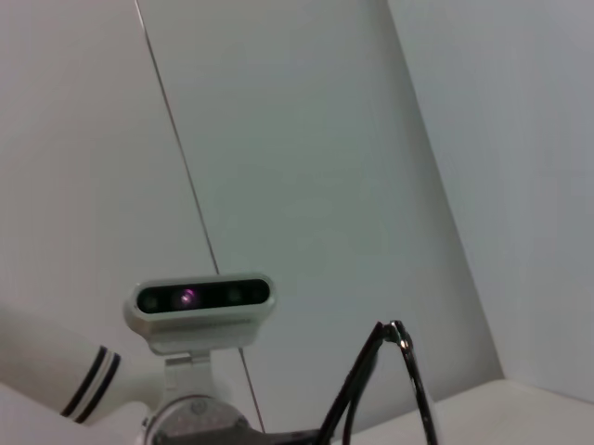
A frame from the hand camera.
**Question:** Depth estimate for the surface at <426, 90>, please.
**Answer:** Looks like 83.0 centimeters.

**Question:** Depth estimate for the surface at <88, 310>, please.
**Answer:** Looks like 72.7 centimeters.

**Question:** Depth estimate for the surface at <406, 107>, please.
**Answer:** Looks like 84.9 centimeters.

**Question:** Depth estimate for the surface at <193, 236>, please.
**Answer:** Looks like 75.9 centimeters.

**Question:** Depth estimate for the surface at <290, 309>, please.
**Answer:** Looks like 79.7 centimeters.

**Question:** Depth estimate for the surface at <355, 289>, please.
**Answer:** Looks like 82.6 centimeters.

